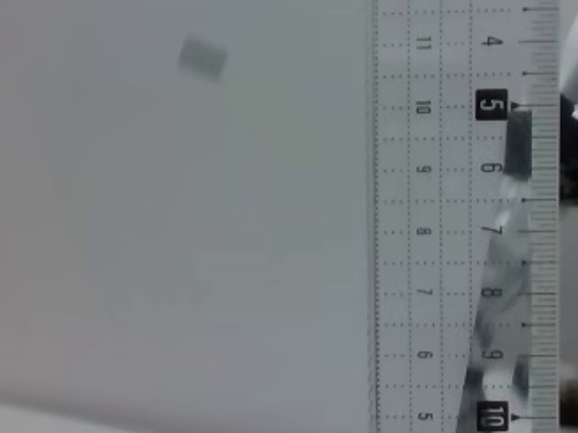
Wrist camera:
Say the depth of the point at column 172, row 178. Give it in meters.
0.722 meters.
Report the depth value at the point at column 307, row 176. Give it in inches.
28.1 inches.
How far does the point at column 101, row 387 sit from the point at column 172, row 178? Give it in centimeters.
16.3 centimeters.
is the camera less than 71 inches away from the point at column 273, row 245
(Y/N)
Y.
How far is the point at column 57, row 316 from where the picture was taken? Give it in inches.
29.7 inches.
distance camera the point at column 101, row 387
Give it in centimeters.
76.4 centimeters.
